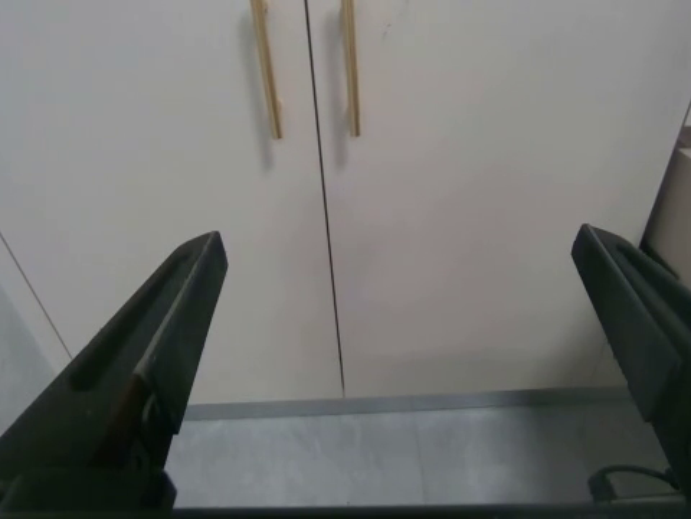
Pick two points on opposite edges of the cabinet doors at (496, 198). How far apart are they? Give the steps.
Physical size ~ 40.4 cm
Edges: (327, 198), (654, 198)
Apparent size = 654 - 327 = 327 px
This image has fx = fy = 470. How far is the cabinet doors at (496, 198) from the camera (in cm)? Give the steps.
Depth = focal length * physical size / apparent size = 470 * 40.4 / 327 = 58.1 cm
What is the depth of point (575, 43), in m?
0.457
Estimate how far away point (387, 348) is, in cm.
69.5
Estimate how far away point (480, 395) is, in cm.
79.8
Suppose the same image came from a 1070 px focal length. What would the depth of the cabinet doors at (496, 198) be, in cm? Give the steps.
Depth = focal length * physical size / apparent size = 1070 * 40.4 / 327 = 132.2 cm
